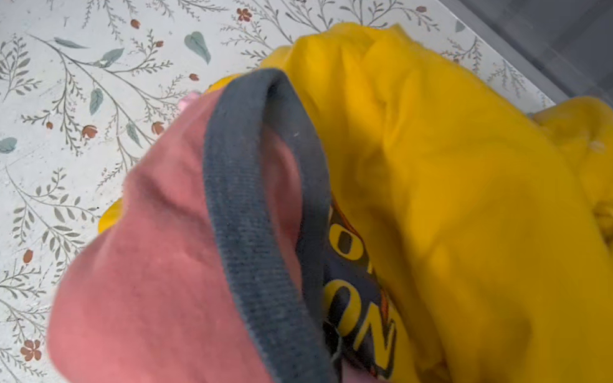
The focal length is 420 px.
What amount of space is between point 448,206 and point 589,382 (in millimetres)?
79

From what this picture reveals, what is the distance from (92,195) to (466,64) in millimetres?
361

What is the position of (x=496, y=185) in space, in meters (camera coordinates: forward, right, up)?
(0.181, 0.075, 0.001)

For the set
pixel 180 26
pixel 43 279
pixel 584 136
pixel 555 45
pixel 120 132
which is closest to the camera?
pixel 584 136

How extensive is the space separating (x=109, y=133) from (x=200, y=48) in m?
0.11

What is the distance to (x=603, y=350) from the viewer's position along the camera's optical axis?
16.8 cm

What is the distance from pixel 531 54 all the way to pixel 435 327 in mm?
395

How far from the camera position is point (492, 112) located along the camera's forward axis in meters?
0.19

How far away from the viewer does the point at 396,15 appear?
0.44 meters

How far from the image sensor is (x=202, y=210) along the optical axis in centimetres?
8.4

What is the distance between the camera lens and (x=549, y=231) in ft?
0.58

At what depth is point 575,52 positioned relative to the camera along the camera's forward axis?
18.22 inches

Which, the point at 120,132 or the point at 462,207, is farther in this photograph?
the point at 120,132

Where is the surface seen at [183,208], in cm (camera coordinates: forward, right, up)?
(8.4, -2.6, -0.4)

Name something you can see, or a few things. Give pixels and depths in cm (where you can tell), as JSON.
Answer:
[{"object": "cloth", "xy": [174, 333]}, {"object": "yellow T-shirt", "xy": [491, 269], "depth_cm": 17.9}]

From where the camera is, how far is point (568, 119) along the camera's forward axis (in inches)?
9.32

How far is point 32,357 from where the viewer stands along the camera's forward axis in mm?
253

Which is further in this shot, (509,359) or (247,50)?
(247,50)
